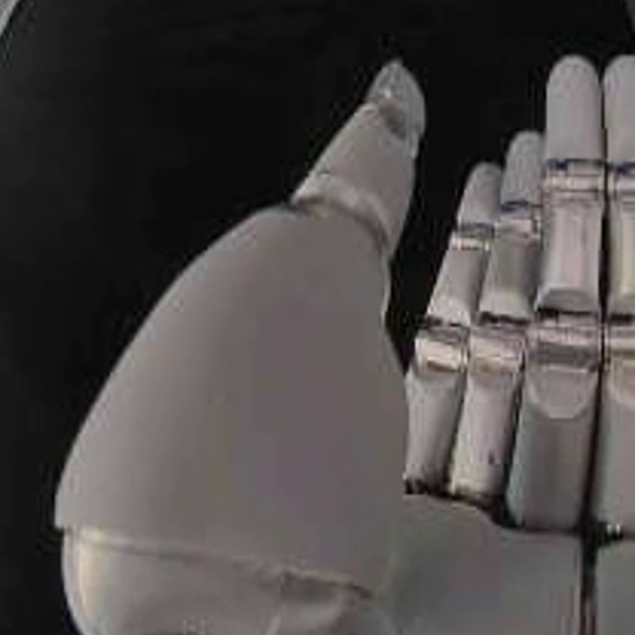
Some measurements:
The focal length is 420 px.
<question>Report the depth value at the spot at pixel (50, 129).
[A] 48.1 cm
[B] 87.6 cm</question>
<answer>B</answer>
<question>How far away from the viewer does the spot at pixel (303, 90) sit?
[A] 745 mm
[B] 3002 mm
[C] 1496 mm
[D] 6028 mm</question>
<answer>A</answer>
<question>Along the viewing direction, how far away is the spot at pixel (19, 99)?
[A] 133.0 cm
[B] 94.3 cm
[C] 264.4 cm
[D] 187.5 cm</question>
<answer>B</answer>
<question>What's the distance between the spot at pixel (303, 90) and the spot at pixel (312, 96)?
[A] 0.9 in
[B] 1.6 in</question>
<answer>A</answer>
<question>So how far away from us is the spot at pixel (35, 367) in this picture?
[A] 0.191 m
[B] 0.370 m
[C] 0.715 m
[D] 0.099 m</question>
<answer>C</answer>
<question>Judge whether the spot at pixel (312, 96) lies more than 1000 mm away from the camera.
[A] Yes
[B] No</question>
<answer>B</answer>
